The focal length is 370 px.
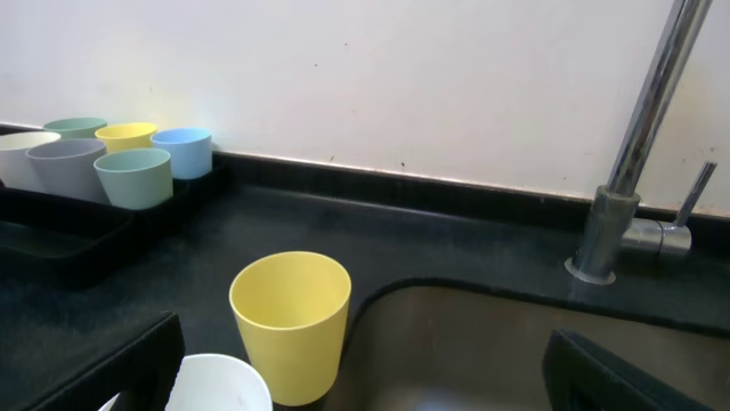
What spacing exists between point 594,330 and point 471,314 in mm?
108

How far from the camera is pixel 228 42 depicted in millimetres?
488

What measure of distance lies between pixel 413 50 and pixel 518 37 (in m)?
0.12

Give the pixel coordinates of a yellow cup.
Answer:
(290, 320)

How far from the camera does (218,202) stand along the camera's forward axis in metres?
0.52

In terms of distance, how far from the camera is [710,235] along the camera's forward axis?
43.5 centimetres

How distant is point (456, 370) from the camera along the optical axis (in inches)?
11.41

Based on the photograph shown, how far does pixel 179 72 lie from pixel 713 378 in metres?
0.67

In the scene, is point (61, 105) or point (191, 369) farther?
point (61, 105)

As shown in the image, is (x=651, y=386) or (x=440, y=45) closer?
(x=651, y=386)

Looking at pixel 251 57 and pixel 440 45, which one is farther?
pixel 251 57

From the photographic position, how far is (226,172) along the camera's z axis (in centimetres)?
54.8

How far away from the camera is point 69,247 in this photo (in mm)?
417

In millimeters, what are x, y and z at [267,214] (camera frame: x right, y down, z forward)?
(-126, 6, 492)

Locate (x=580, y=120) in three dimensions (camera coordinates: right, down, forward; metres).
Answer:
(0.249, -0.102, 0.427)

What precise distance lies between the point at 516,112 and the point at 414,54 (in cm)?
13.8

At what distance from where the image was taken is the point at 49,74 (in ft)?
1.91

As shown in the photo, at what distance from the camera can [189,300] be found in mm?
345
